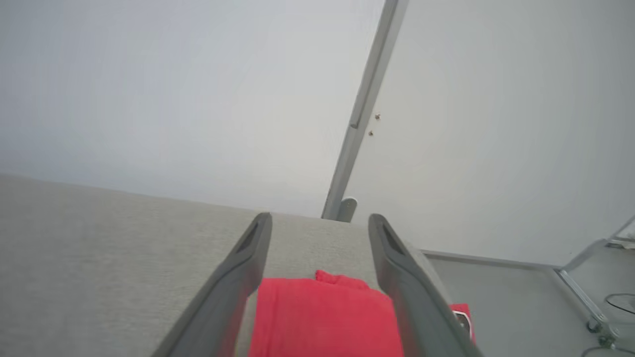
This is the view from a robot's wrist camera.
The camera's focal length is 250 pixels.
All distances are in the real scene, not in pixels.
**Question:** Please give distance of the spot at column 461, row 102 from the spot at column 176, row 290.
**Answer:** 65.4 cm

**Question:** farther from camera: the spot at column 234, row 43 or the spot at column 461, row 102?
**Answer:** the spot at column 461, row 102

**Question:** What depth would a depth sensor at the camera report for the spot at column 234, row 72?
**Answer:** 41.4 cm

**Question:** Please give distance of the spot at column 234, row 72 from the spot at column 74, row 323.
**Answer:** 38.2 cm

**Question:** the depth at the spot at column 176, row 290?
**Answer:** 24.2 cm

